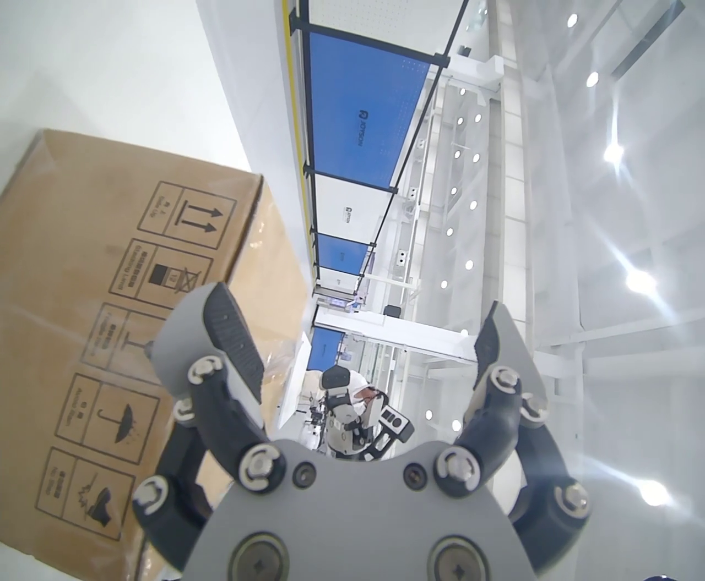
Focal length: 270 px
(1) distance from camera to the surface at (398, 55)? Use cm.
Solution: 183.5 cm
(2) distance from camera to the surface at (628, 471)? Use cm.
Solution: 303.4 cm
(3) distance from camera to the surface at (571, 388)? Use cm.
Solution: 397.4 cm
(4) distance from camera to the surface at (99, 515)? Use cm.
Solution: 11.2 cm
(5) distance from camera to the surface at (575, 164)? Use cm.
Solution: 426.5 cm
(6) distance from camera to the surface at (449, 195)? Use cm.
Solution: 685.9 cm
